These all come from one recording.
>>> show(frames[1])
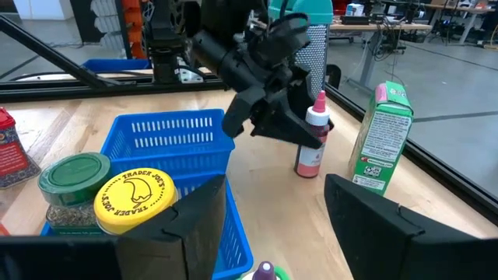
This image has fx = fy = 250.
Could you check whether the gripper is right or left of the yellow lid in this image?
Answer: right
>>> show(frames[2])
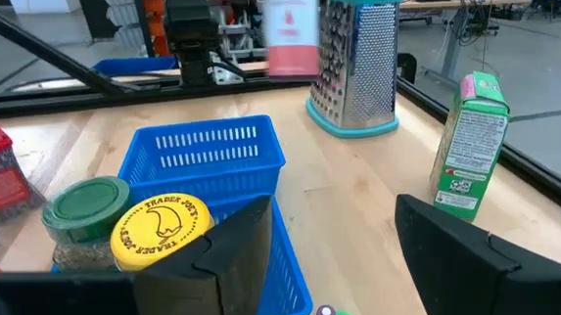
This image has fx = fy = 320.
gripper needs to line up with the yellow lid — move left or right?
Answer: left
